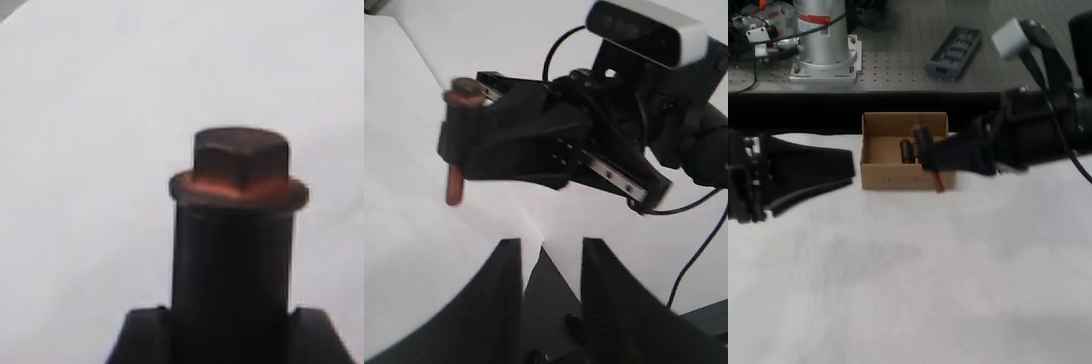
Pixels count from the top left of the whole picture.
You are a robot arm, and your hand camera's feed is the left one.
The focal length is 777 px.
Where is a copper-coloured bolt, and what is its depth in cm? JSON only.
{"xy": [240, 166], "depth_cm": 10.4}
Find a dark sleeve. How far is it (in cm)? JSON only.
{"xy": [232, 304], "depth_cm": 10.6}
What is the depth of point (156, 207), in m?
0.461
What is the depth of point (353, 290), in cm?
37.5
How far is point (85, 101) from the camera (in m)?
0.549
